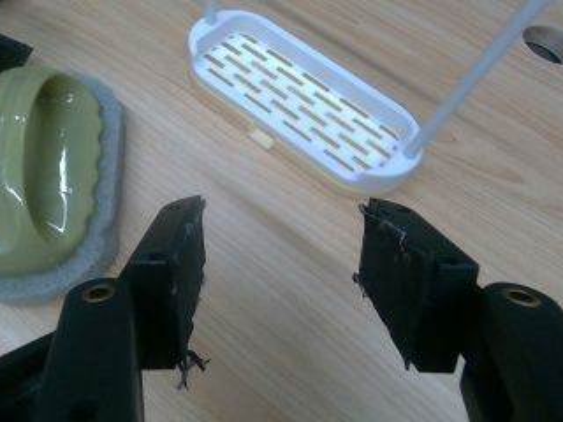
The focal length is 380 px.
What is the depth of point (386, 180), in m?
0.215
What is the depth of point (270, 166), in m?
0.239
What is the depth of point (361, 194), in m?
0.226
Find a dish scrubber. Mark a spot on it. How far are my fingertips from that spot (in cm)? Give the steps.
Where the fingertips would meet: pixel (275, 233), depth ≈ 11.2 cm
Dish scrubber: pixel (27, 238), depth ≈ 16.1 cm
Ahead = object depth - fingertip depth = 16.1 - 11.2 = 4.9 cm
Right of the fingertips ≈ -10.1 cm
Down from the fingertips ≈ 0.5 cm
Total distance = sqrt(ahead^2 + right^2 + down^2) = sqrt(4.9^2 + (-10.1)^2 + 0.5^2) = 11.2 cm
